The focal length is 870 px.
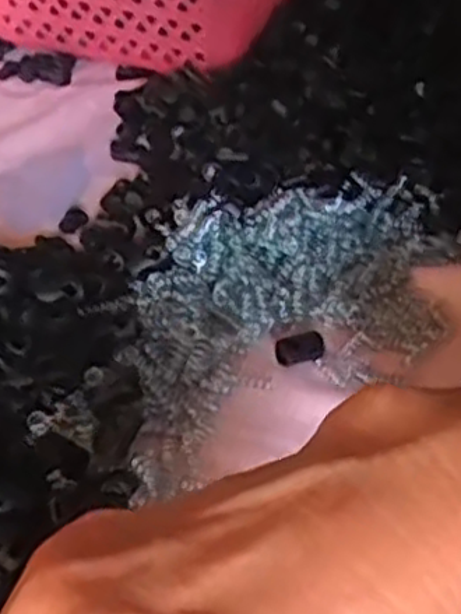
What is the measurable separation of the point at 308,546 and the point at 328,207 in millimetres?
275

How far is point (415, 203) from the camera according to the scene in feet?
1.481

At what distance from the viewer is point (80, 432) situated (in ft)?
1.067

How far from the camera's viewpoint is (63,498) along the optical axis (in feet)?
0.963

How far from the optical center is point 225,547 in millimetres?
172

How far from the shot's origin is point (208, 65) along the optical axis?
54.3cm

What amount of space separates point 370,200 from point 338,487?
28.4cm

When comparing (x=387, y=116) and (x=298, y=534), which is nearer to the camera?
(x=298, y=534)

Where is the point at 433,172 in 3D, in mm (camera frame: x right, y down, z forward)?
(115, -76, 484)

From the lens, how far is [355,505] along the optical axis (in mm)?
179

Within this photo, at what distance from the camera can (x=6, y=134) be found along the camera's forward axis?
1.688ft

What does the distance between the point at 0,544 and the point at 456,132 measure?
1.203ft

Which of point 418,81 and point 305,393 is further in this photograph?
point 418,81

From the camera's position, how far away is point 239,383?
36.1 cm

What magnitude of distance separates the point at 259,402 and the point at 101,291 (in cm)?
8.6

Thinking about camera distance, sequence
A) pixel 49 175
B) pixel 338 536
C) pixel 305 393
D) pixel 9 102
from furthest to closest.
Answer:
pixel 9 102
pixel 49 175
pixel 305 393
pixel 338 536

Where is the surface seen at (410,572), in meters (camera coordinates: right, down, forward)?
(0.036, 0.053, 0.170)

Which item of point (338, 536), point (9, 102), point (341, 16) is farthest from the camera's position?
point (341, 16)

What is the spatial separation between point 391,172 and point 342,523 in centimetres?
32.5

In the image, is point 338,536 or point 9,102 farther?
point 9,102

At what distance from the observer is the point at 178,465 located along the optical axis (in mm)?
323

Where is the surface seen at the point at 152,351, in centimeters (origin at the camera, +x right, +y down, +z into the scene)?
(-3.2, 1.9, 36.1)

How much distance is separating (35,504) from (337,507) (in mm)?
144
